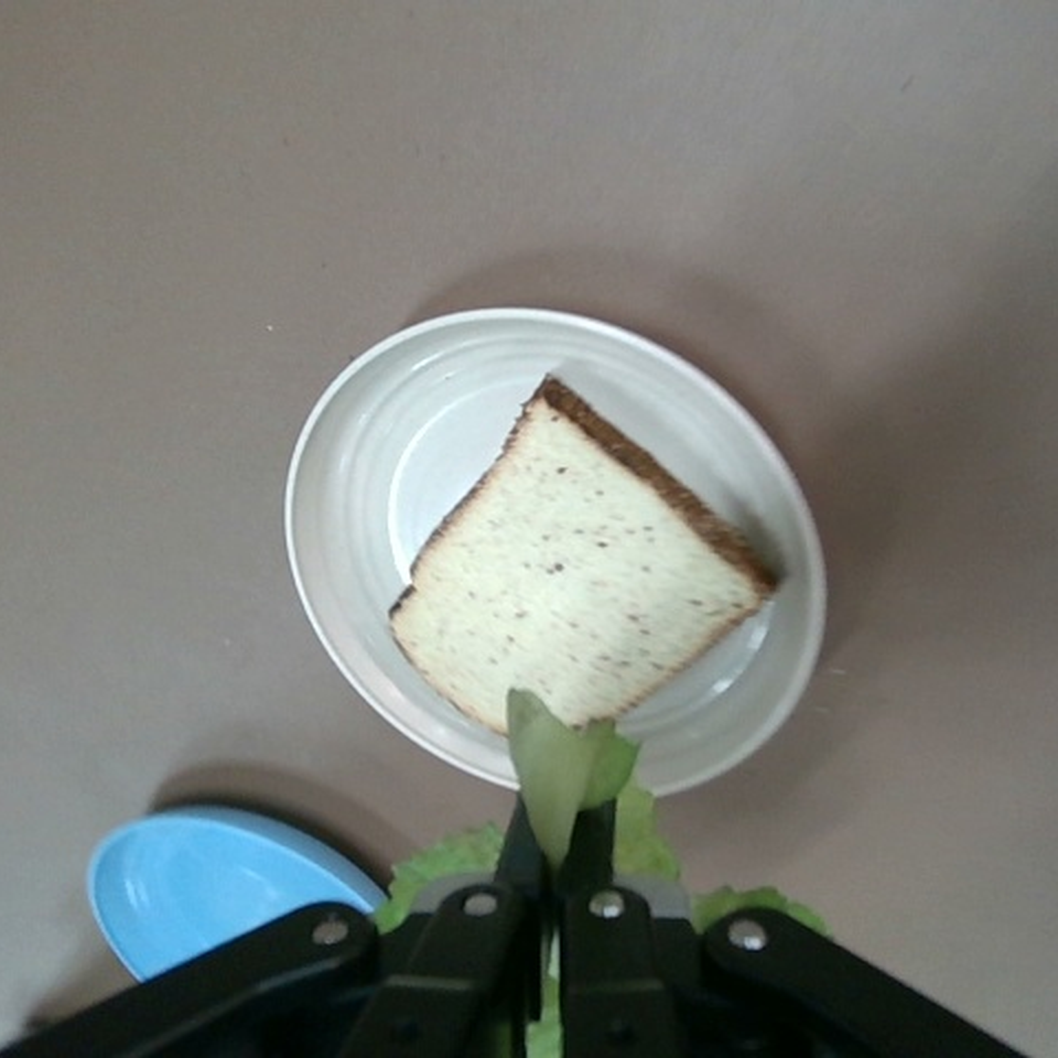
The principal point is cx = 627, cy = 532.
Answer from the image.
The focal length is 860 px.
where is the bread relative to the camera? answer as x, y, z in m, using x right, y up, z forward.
-0.017, -0.017, 0.314
